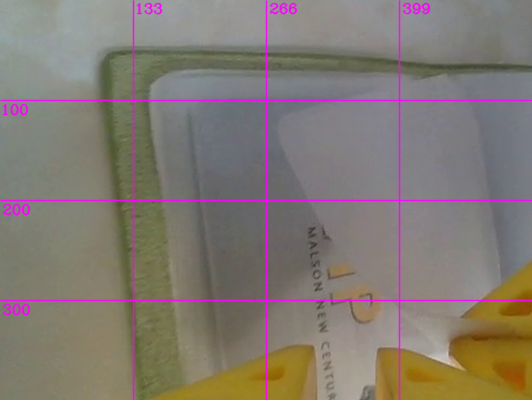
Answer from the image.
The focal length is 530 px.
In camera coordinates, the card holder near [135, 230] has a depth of 0.100 m.
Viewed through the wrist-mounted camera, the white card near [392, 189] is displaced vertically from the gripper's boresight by 0.011 m up.
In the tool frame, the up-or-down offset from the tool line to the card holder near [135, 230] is 0.019 m up.
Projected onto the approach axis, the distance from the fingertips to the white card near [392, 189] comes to 0.050 m.
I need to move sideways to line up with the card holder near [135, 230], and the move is 0.040 m to the left.
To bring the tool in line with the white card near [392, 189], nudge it right.
